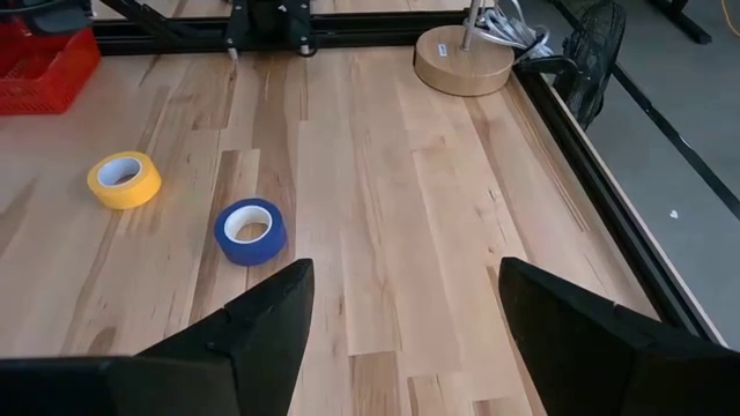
Left or right of the gripper: the blue roll located at [250, 212]?
Left
Quick one: is the yellow tape roll located at [124, 180] leftward of the tool tip?
Yes
I need the approach-axis distance from the fingertips to the yellow tape roll located at [124, 180]. (Unit: centimeters)
29.3 cm
